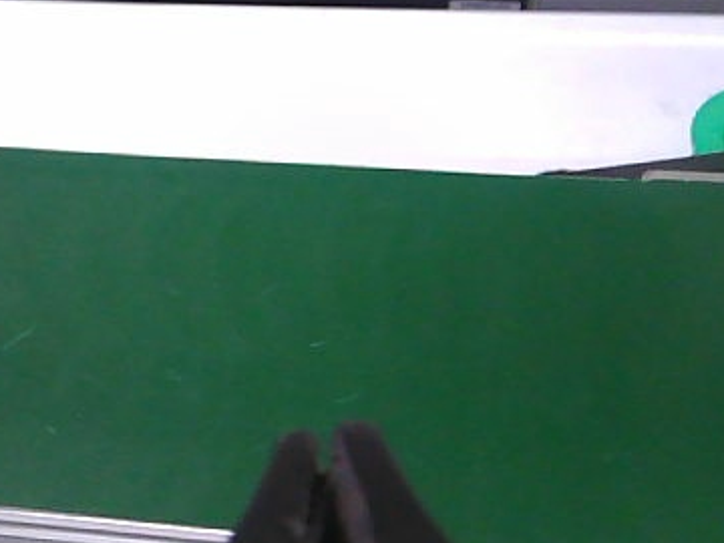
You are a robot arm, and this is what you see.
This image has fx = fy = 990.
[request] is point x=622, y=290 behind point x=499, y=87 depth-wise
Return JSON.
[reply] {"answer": false}
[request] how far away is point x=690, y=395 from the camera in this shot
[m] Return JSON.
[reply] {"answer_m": 0.320}
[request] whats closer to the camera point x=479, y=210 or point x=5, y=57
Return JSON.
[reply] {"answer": "point x=479, y=210"}
